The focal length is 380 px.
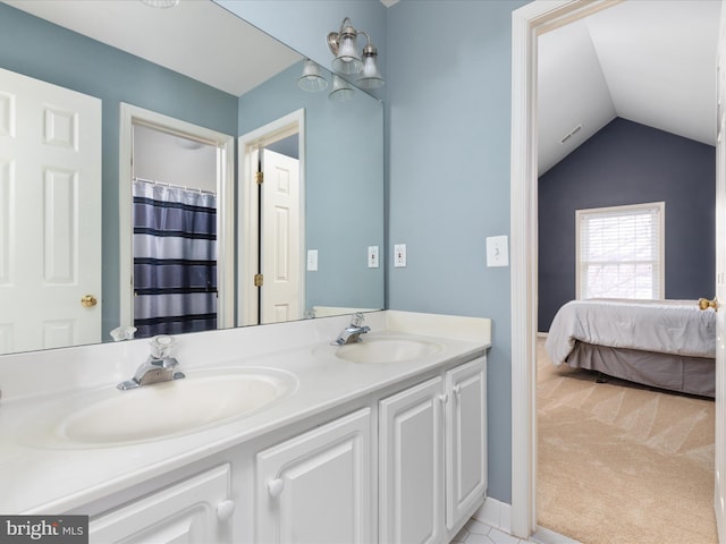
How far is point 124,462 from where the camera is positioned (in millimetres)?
573

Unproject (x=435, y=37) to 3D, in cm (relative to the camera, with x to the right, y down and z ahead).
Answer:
(34, -109, 176)

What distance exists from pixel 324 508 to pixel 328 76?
1593 millimetres

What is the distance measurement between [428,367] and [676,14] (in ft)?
10.8

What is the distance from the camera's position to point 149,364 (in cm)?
96

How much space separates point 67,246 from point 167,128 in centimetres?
44

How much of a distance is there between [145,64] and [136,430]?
1.00m

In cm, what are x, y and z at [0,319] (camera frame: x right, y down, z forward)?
(-81, 11, 85)

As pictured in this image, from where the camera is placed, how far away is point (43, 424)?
2.37 feet

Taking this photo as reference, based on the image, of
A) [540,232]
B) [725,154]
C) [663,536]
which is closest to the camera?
[725,154]

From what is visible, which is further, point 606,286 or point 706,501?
point 606,286

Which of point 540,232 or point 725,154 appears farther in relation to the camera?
point 540,232

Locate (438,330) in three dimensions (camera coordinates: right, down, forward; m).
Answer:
(0.34, 0.27, 1.73)

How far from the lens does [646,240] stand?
537 cm

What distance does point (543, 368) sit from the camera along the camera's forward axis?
397 cm

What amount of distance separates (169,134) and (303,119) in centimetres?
59

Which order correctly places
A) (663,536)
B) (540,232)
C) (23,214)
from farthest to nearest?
(540,232), (663,536), (23,214)

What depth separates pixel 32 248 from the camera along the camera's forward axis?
89 centimetres

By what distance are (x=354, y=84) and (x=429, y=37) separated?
16.6 inches

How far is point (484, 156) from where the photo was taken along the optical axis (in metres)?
1.60

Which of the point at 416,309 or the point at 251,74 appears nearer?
the point at 251,74

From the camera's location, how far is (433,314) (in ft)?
5.76

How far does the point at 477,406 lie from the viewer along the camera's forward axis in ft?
4.91
